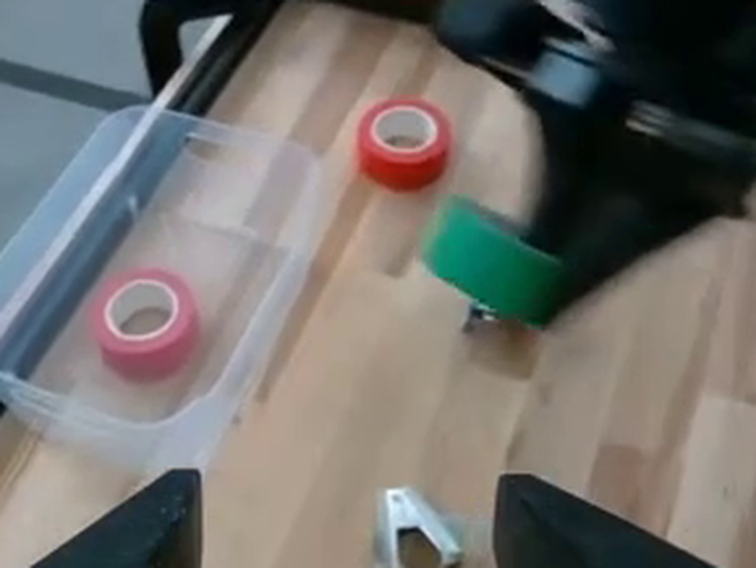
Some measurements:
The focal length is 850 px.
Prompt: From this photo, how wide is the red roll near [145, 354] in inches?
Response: 2.4

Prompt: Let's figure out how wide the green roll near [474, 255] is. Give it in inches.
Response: 1.1

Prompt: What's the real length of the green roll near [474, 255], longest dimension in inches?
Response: 2.0

